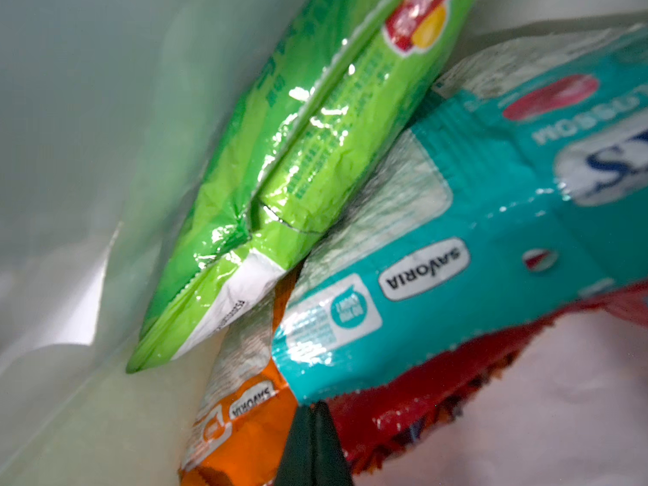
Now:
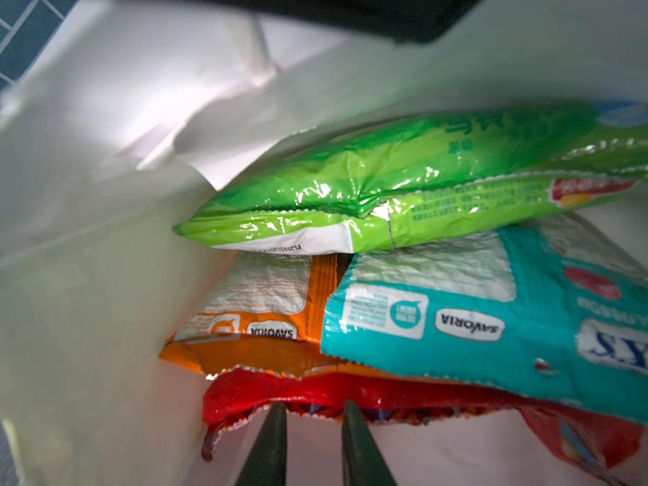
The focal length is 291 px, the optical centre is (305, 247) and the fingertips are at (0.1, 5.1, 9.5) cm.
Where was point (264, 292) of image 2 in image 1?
[237, 363]
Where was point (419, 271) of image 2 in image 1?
[341, 249]
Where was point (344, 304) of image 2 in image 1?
[286, 342]
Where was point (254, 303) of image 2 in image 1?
[231, 382]
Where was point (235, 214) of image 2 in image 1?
[157, 320]
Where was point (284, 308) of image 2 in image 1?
[255, 368]
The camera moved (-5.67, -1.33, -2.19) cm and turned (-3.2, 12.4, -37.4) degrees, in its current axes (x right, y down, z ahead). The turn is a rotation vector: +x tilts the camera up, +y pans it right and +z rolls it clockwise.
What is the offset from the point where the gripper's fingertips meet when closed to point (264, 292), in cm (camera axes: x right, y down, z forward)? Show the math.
In image 1: (237, 363)
Lens distortion: small
Corrected for the turn = (237, 363) rotated by (3.2, -12.4, 37.4) degrees = (113, 265)
Parallax in x = 113 - 264 = -151 px
Pixels from centre = 113 - 305 = -192 px
Depth = (focal length * move right - pixels from centre * move ahead) / parallax = (291 * (-5.67) - (-192) * (-2.19)) / (-151) = (-1649.97 - 420.48) / (-151) = -2070.45 / (-151) = 13.7 cm
Right of the camera ≈ -1.9 cm
Down from the camera ≈ 1.9 cm
Offset = (right, down, depth) - fingertips = (-1.9, 1.9, 13.7) - (0.1, 5.1, 9.5) = (-2.0, -3.2, 4.2) cm
Is that point where the fingertips would close? no
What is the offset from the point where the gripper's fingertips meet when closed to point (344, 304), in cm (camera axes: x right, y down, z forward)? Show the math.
In image 1: (286, 342)
Lens distortion: small
Corrected for the turn = (286, 342) rotated by (3.2, -12.4, 37.4) degrees = (174, 278)
Parallax in x = 174 - 344 = -170 px
Pixels from centre = 174 - 305 = -131 px
Depth = (focal length * move right - pixels from centre * move ahead) / parallax = (291 * (-5.67) - (-131) * (-2.19)) / (-170) = (-1649.97 - 286.89) / (-170) = -1936.86 / (-170) = 11.4 cm
Right of the camera = (x - centre x) * depth / focal length = (344 - 305) * 11.4 / 291 = 1.5 cm
Down from the camera = (y - centre y) * depth / focal length = (304 - 247) * 11.4 / 291 = 2.2 cm
Offset = (right, down, depth) - fingertips = (1.5, 2.2, 11.4) - (0.1, 5.1, 9.5) = (1.4, -2.9, 1.9) cm
Is that point where the fingertips would close? no
